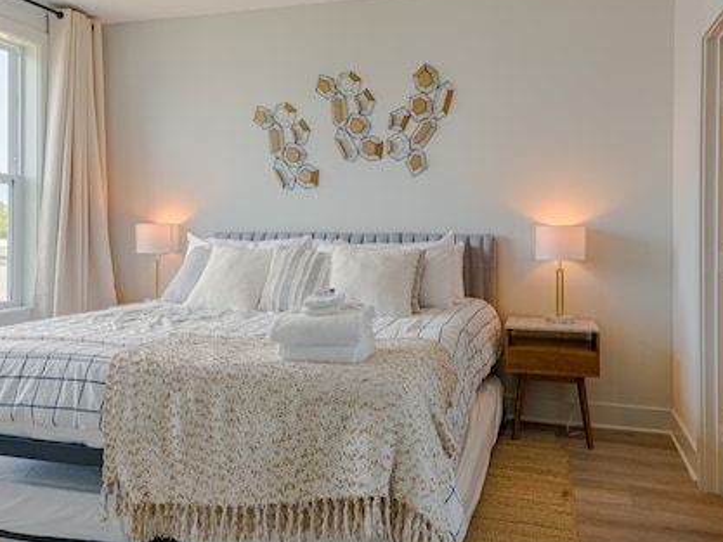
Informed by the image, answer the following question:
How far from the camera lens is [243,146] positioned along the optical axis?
13.5 ft

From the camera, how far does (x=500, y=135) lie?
3.46 metres

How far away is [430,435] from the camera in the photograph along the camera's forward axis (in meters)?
1.62

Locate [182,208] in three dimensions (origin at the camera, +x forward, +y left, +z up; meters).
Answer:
(4.35, 1.40, 0.50)

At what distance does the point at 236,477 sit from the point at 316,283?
153 centimetres

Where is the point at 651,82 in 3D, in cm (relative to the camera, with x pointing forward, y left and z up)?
(312, -179, 117)

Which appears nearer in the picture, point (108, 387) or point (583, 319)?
point (108, 387)

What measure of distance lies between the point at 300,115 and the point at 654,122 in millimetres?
2394

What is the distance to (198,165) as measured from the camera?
4269 millimetres

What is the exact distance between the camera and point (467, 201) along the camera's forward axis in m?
3.56

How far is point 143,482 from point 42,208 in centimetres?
307

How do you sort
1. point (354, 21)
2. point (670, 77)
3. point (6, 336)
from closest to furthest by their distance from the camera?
point (6, 336)
point (670, 77)
point (354, 21)

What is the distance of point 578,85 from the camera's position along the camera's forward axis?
3.27 m

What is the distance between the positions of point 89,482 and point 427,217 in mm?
2401

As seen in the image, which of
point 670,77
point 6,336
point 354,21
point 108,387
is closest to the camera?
point 108,387

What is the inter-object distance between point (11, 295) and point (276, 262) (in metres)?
2.33

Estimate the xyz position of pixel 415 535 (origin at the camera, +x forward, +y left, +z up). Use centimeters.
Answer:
(158, -16, -75)

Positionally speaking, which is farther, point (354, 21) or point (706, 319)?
point (354, 21)

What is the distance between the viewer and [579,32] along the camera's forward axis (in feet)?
10.6

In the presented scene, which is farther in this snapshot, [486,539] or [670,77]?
[670,77]

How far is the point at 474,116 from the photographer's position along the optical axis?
350 centimetres

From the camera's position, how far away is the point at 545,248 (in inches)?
123

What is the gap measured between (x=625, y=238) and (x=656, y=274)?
0.95ft
